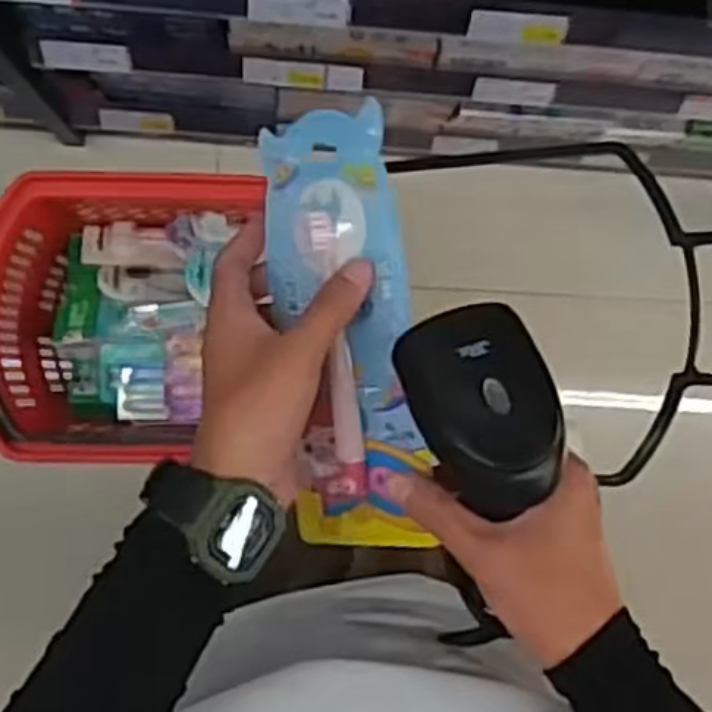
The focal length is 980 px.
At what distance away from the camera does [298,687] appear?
435 mm

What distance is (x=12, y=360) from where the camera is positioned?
1157 mm

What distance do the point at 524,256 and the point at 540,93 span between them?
56.2cm

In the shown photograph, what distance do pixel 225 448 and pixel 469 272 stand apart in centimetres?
125.6

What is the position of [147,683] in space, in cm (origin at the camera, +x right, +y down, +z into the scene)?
(-9.0, 14.2, 44.5)

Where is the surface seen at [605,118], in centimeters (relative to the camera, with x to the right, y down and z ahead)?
(31.9, -30.4, 121.7)

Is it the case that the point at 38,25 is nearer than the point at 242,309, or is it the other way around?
the point at 242,309

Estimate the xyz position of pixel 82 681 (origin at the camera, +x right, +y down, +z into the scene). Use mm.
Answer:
(-115, 137, 435)

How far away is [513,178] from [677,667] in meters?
0.800

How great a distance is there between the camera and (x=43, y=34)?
1019 millimetres

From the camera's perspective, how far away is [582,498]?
44.4 centimetres

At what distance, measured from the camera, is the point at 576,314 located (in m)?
1.604

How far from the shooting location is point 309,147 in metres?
0.505

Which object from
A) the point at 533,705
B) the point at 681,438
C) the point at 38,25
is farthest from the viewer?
the point at 681,438

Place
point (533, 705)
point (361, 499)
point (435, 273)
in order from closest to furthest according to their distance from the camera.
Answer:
point (533, 705) < point (361, 499) < point (435, 273)

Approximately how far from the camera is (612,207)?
1525 mm

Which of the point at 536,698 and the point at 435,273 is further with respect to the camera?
the point at 435,273

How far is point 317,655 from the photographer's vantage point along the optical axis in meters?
0.478

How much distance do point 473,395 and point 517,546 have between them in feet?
0.232

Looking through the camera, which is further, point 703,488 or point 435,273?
point 435,273

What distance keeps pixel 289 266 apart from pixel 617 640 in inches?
9.52

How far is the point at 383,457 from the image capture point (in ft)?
1.607

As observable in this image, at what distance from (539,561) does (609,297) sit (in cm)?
119.3
